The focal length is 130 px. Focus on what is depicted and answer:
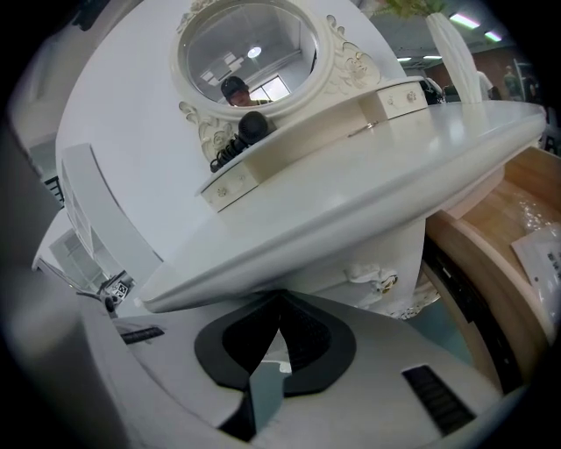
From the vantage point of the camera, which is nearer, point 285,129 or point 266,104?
point 285,129

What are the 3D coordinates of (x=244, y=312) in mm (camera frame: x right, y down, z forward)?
(-23, 55, 71)

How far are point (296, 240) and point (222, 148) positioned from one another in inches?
17.34

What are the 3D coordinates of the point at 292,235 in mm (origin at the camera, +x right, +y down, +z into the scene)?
(5, 6, 64)

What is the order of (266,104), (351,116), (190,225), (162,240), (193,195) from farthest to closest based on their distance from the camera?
1. (162,240)
2. (190,225)
3. (193,195)
4. (266,104)
5. (351,116)

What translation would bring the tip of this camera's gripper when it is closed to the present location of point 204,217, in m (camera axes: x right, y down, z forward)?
(-0.319, -0.080, 0.407)

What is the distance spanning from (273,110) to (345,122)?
0.203m

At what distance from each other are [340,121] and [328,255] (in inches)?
14.36

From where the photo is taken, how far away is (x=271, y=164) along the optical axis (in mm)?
348

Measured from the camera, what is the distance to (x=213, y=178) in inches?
12.40

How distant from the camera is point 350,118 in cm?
25.6

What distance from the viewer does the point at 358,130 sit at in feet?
0.786

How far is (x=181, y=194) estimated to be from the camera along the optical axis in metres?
0.474

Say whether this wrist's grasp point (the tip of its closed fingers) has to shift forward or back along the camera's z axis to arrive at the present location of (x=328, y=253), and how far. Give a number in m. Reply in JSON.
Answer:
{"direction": "back", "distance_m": 0.047}

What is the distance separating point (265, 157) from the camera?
0.325 metres

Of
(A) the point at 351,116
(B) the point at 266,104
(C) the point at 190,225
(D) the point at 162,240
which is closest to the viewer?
(A) the point at 351,116

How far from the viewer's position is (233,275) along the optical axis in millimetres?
71

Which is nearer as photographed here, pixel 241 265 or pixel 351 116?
pixel 241 265

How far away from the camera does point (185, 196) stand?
0.479 metres

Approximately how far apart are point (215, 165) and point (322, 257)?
422mm

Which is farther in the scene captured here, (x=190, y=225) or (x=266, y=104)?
(x=190, y=225)

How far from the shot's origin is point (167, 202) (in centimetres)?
50.1

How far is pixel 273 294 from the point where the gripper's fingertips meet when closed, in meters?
0.009

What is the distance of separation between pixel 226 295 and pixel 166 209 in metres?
0.698

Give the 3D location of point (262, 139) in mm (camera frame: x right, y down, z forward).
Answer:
(-44, -194, 276)

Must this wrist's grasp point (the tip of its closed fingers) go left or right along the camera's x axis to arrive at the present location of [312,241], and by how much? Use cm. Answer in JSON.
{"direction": "right", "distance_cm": 2.1}

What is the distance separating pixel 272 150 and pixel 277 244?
1.067 feet
